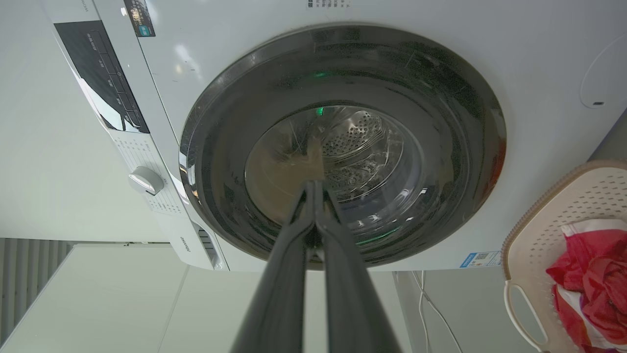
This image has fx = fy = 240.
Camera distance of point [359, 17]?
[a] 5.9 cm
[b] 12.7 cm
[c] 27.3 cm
[c]

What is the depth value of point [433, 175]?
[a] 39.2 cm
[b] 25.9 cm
[a]

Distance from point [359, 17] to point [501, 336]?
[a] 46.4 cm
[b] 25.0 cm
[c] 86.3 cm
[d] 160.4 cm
[c]

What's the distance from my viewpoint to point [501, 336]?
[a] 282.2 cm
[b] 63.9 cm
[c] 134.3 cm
[b]

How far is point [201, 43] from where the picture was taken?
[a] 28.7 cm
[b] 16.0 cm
[a]

